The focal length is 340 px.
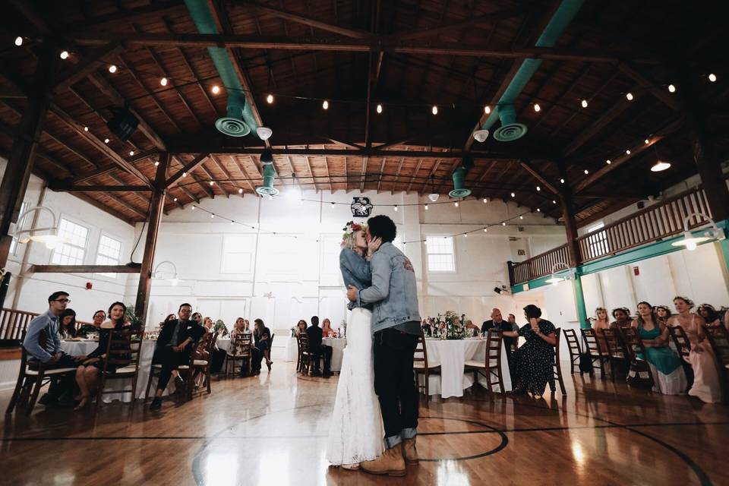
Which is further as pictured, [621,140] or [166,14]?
[621,140]

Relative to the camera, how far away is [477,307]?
1346cm

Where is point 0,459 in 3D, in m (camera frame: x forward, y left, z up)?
(2.19, 2.37, -1.40)

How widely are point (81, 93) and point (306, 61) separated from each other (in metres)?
5.22

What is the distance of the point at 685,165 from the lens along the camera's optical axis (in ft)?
32.3

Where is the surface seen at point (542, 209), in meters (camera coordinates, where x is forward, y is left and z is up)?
(14.43, -7.62, 1.41)

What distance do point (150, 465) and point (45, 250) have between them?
34.9 feet

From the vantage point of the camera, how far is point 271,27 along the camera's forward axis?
7492 millimetres

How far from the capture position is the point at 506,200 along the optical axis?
576 inches

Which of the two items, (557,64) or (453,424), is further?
(557,64)

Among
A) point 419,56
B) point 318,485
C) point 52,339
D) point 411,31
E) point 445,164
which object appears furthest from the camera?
point 445,164

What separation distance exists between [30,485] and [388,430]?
1914mm

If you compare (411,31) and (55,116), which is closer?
(411,31)

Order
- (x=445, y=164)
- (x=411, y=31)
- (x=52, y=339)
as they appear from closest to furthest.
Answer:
(x=52, y=339)
(x=411, y=31)
(x=445, y=164)

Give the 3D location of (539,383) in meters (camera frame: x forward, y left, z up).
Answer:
(4.54, -2.35, -1.89)

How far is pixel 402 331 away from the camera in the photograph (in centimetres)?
198

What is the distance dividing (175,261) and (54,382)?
9.65 m

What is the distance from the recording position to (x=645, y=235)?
8.20m

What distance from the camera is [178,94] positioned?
8289 mm

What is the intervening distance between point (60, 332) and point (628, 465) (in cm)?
668

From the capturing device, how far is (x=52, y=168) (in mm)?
9422

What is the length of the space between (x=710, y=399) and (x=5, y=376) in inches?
407

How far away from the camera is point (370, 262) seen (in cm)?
212
